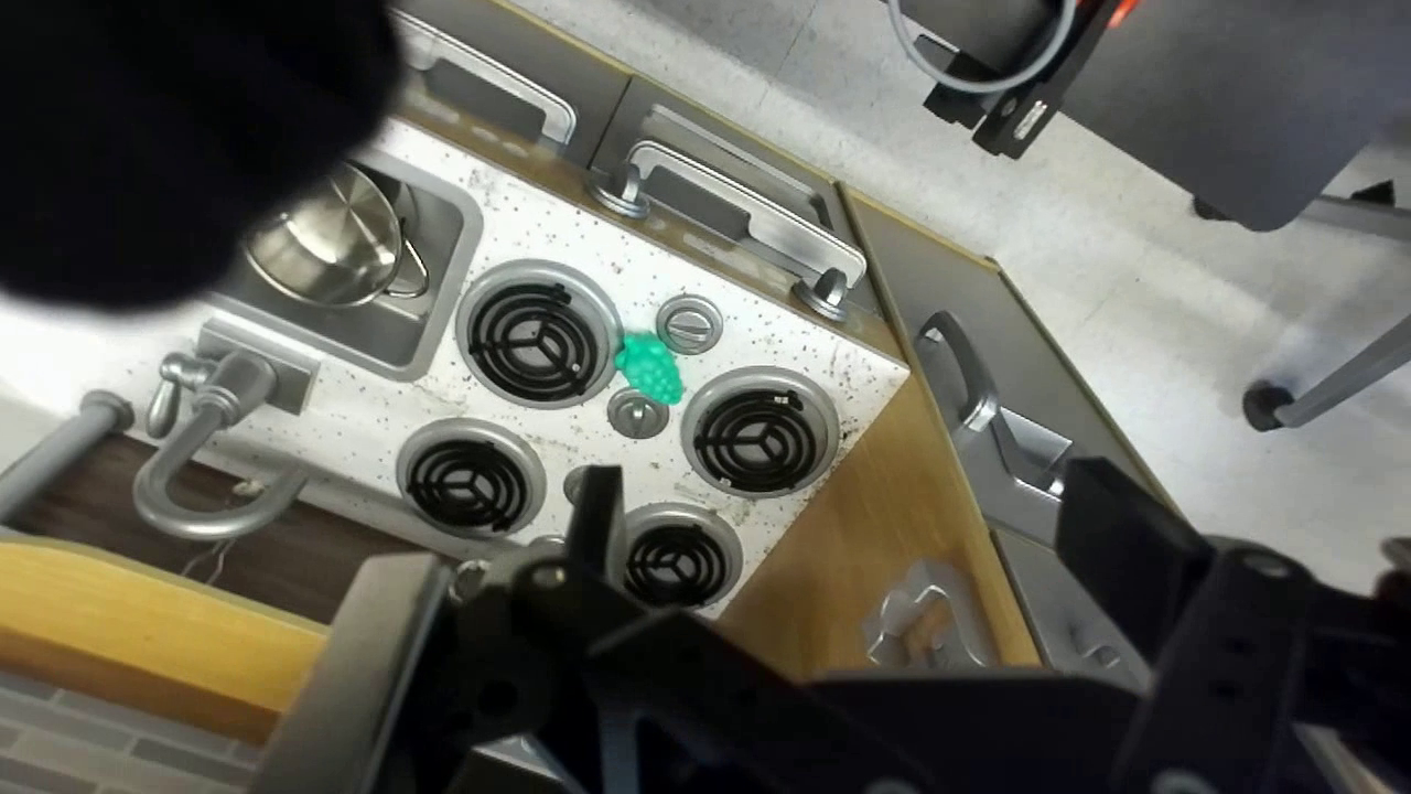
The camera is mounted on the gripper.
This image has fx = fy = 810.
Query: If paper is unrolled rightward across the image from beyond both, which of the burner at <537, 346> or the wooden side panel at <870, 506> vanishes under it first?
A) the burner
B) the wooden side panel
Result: A
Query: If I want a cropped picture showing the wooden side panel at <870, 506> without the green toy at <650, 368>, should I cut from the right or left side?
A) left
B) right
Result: A
